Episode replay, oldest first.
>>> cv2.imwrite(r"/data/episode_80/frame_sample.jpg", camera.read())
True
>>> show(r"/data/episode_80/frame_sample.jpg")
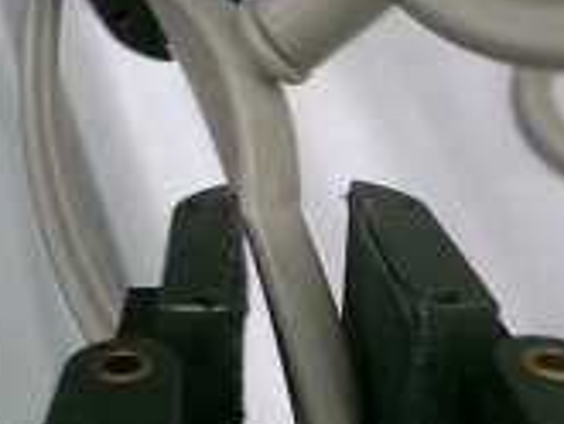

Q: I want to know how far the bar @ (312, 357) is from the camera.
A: Maybe 3.4 inches.
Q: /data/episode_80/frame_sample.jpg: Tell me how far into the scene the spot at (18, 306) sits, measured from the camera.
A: 8.3 inches, roughly.
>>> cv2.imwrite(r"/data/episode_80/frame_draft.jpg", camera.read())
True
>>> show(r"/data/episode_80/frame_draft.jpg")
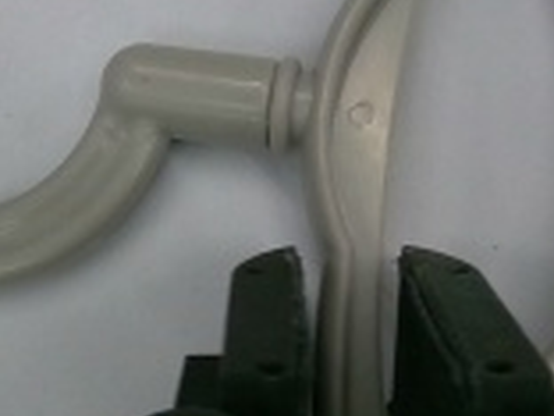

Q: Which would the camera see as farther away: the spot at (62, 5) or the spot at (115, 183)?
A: The spot at (62, 5) is more distant.
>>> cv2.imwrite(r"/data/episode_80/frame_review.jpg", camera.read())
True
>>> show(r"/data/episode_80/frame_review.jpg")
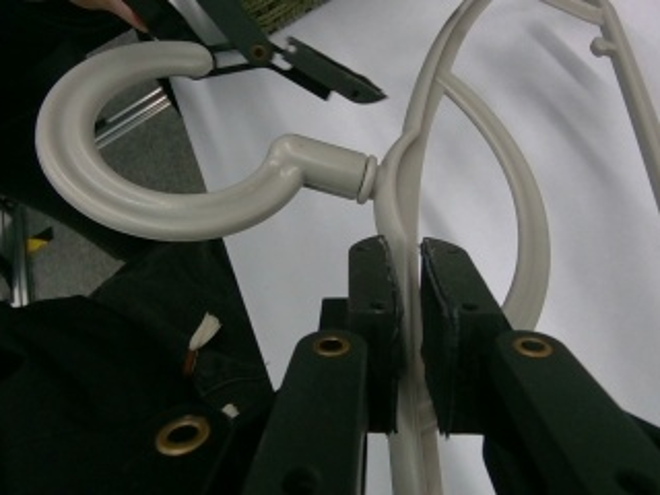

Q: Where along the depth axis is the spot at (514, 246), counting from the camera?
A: About 8.8 inches from the camera.
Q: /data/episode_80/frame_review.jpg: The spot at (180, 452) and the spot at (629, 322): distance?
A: My estimate is 8.1 inches.
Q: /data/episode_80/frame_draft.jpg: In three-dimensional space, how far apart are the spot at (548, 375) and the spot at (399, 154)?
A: I'd say 1.9 inches.
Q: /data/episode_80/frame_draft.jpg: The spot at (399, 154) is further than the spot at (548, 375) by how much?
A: 1.7 inches behind.
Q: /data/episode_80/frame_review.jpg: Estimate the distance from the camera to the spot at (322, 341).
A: That's 2.8 inches.
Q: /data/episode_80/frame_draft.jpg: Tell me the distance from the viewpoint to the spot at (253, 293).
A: It's about 3.2 inches away.
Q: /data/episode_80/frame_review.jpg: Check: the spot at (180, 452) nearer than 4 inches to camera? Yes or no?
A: Yes
